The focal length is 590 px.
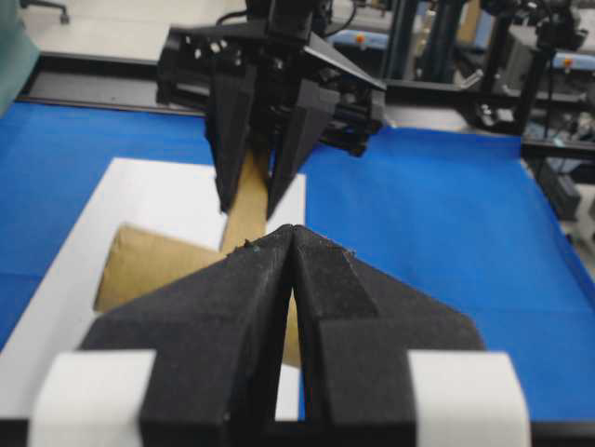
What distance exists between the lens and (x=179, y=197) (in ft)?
2.055

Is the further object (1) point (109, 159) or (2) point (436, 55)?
(2) point (436, 55)

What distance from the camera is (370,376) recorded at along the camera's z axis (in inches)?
3.25

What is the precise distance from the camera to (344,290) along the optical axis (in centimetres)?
10.9

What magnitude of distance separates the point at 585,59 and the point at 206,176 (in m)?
2.463

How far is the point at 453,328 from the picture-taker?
0.092 meters

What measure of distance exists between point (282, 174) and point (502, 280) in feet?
1.035

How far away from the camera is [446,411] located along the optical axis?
0.076m

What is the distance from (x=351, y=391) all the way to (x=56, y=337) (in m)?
0.425

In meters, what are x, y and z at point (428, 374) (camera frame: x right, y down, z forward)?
(0.020, 0.022, 0.083)

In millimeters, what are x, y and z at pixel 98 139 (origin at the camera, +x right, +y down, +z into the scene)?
(-231, -98, 718)

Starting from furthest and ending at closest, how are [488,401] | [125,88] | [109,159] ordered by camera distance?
[125,88], [109,159], [488,401]

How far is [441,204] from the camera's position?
661 mm

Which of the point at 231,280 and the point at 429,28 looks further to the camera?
the point at 429,28

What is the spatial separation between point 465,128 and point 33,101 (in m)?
0.594

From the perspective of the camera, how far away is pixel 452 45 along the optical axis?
187.4 centimetres

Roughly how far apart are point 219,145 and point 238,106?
0.079 feet

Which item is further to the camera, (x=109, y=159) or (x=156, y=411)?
(x=109, y=159)

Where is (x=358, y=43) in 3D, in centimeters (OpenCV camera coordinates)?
(29.7, -74.6, 249.5)

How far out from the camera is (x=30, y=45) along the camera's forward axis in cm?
86.3

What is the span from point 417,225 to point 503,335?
6.31 inches

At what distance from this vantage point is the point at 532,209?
2.186 ft

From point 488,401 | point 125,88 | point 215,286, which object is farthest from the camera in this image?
point 125,88
